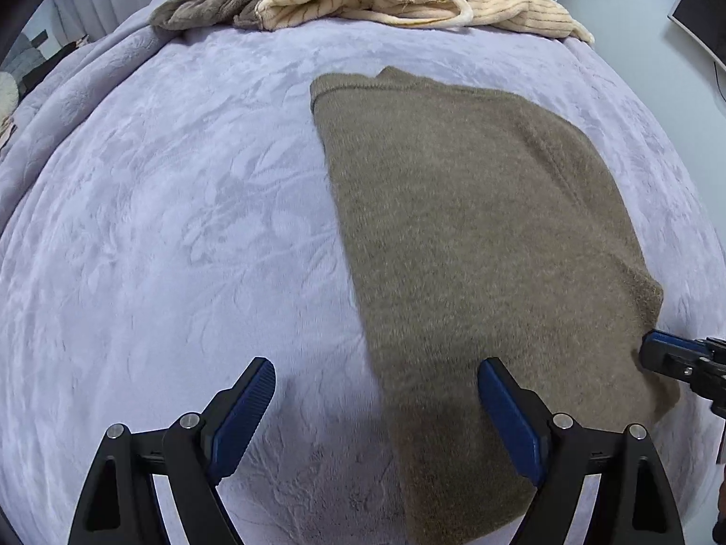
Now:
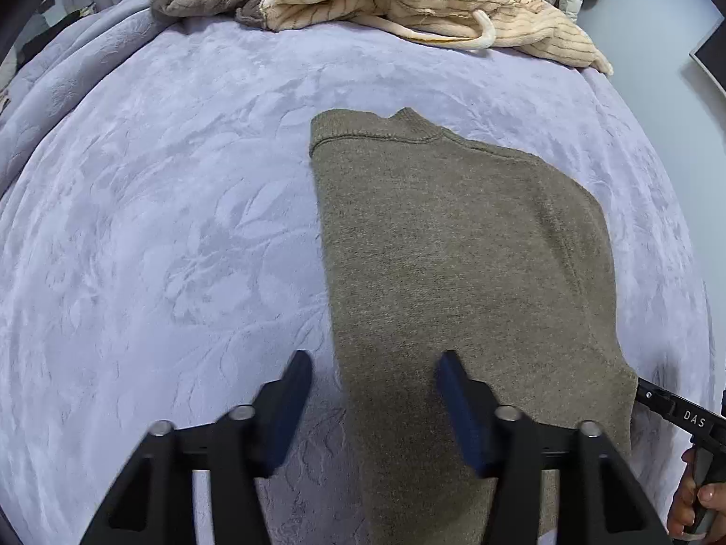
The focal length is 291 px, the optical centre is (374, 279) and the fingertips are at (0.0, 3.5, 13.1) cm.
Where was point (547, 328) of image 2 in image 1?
[552, 229]
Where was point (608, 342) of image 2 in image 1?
[627, 253]
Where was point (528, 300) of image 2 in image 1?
[526, 203]
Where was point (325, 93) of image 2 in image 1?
[322, 69]
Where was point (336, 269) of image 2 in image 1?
[341, 186]
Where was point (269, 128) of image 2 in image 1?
[276, 99]
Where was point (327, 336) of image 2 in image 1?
[340, 260]
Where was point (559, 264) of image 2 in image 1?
[551, 177]
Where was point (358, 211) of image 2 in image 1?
[354, 136]
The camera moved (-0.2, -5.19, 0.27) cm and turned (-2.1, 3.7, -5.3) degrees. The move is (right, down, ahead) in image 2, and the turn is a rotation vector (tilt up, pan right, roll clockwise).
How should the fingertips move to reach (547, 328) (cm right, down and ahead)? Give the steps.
Same point in image 1: (552, 229)
Lens distortion: too large to triangulate
Depth: about 14.9 cm
Right of the camera: about 10.2 cm
Down from the camera: about 2.9 cm
From the fingertips = (right, down, depth) - fingertips = (10.2, 2.9, 14.9) - (0.0, 3.5, 13.1) = (10.2, -0.6, 1.8) cm
Is that point where the fingertips would close? no
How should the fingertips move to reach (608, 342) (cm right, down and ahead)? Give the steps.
Same point in image 1: (627, 253)
Lens distortion: too large to triangulate
Depth: about 16.1 cm
Right of the camera: about 17.4 cm
Down from the camera: about 4.8 cm
From the fingertips = (right, down, depth) - fingertips = (17.4, 4.8, 16.1) - (0.0, 3.5, 13.1) = (17.4, 1.3, 3.0) cm
Is that point where the fingertips would close? no
